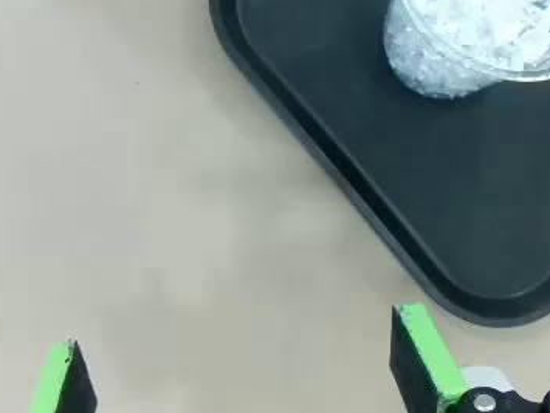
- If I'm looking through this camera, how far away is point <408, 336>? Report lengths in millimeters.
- Roughly 126mm.
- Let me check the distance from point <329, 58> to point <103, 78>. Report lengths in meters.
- Roughly 0.123m in a straight line.
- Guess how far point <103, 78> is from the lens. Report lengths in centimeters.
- Close to 28.9cm.
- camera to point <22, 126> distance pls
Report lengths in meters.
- Around 0.289m.
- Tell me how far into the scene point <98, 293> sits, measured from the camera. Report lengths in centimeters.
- That's 28.7cm.
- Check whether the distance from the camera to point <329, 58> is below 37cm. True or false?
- True
